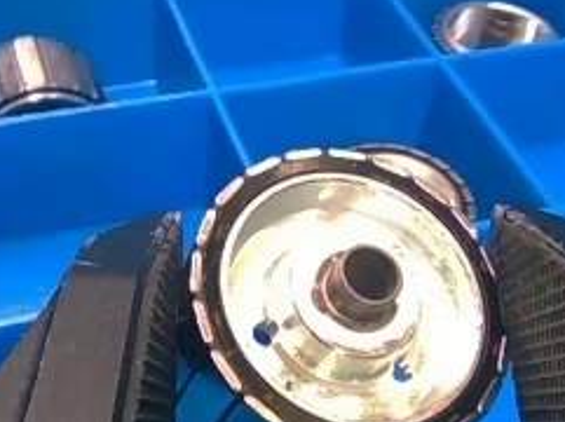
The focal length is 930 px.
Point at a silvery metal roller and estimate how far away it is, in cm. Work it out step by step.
Position in the image: (345, 336)
Edges: (194, 319), (503, 339)
Apparent size = sqrt((503 - 194)^2 + (339 - 319)^2) = 310 px
Real size: about 3.2 cm
Distance = focal length * real size / apparent size = 930 * 3.2 / 310 = 9.6 cm
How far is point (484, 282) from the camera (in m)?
0.099
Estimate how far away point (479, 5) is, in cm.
23.7
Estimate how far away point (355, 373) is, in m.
0.089
